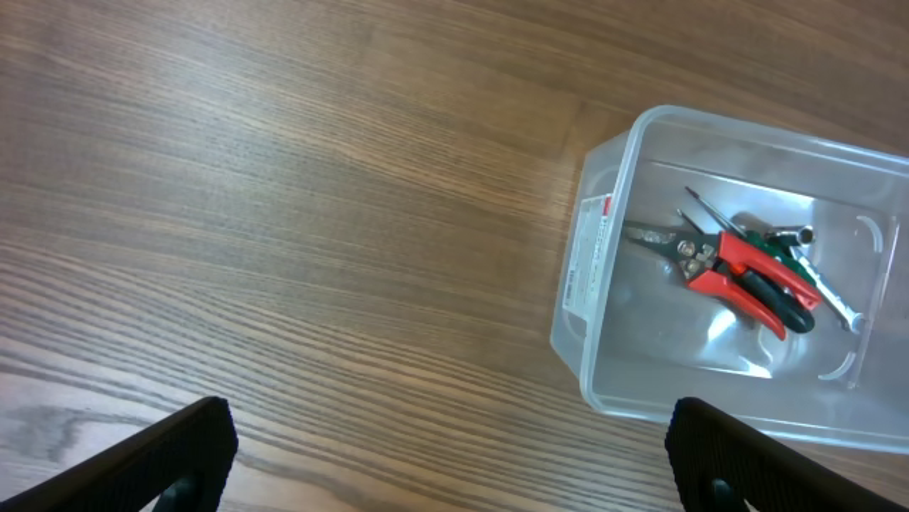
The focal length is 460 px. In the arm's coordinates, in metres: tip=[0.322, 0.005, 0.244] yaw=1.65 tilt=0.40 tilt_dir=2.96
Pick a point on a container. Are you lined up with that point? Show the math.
Container: pixel (597, 249)
Going straight down, the gripper lands at: (418, 278)
Offset right in the picture ≈ 0.106 m
Offset up in the picture ≈ 0.027 m
Picture right, in the arm's axes = (cos(yaw), sin(yaw)) = (cos(1.65), sin(1.65)) = (-0.079, 0.997)
Picture up, in the arm's axes = (-sin(yaw), cos(yaw)) = (-0.997, -0.079)
Move = offset right * picture right + offset up * picture up = 0.106 * (-0.079, 0.997) + 0.027 * (-0.997, -0.079) = (-0.035, 0.104) m
New position = tip + move = (0.322, 0.005) + (-0.035, 0.104) = (0.287, 0.109) m
Distance to move = sqrt((-0.035)^2 + 0.104^2) = 0.110 m
Lined up (within 0.02 m)? 0.110 >= 0.02, so no
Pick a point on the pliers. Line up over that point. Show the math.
Pliers: pixel (739, 273)
Going straight down, the gripper lands at: (418, 278)
Offset right in the picture ≈ 0.248 m
Offset up in the picture ≈ 0.004 m
Picture right, in the arm's axes = (cos(yaw), sin(yaw)) = (cos(1.65), sin(1.65)) = (-0.079, 0.997)
Picture up, in the arm's axes = (-sin(yaw), cos(yaw)) = (-0.997, -0.079)
Move = offset right * picture right + offset up * picture up = 0.248 * (-0.079, 0.997) + 0.004 * (-0.997, -0.079) = (-0.024, 0.247) m
New position = tip + move = (0.322, 0.005) + (-0.024, 0.247) = (0.298, 0.252) m
Distance to move = sqrt((-0.024)^2 + 0.247^2) = 0.248 m
Lined up already (within 0.02 m)? 0.248 >= 0.02, so no
